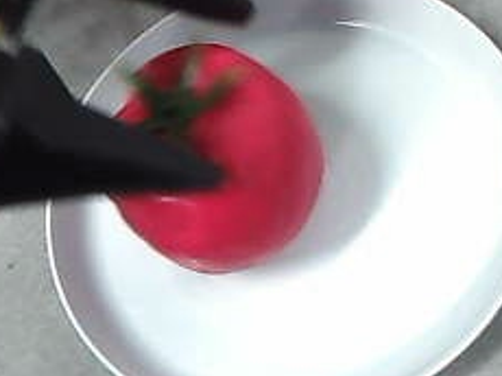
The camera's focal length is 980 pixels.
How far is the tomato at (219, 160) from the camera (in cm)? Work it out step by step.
True size ≈ 7.8 cm
Endpoints: (211, 272), (229, 48)
Apparent size = √((229 - 211)² + (272 - 48)²) = 225 px
Depth = focal length × true size / apparent size = 980 × 7.8 / 225 = 34.0 cm
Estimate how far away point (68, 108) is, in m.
0.30
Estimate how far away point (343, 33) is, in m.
0.40
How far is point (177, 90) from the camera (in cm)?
33.5
